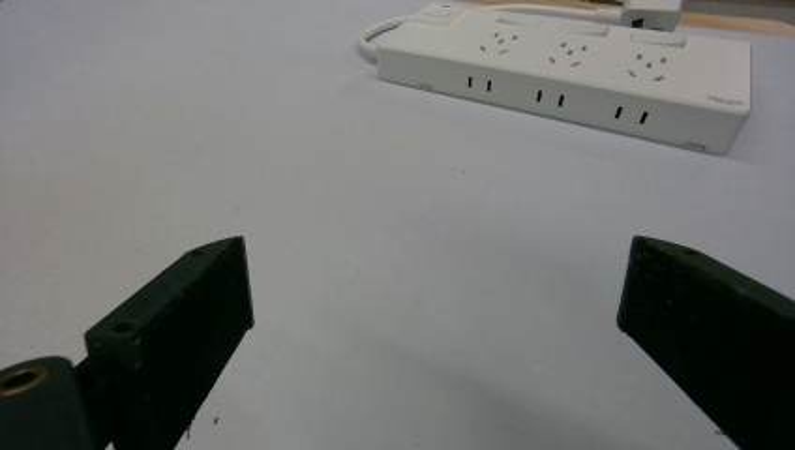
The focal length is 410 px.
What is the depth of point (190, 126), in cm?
26.4
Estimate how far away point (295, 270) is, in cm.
17.5
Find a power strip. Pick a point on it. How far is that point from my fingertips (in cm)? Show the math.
Where the fingertips would meet: at (428, 248), depth ~ 11.2 cm
Power strip: at (644, 83), depth ~ 21.7 cm
Forward = object depth - fingertip depth = 21.7 - 11.2 = 10.5 cm
Right of the fingertips ~ 12.4 cm
Down from the fingertips ~ -8.2 cm
Straight-line distance = sqrt(forward**2 + right**2 + down**2) = sqrt(10.5**2 + 12.4**2 + (-8.2)**2) = 18.2 cm
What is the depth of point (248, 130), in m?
0.255
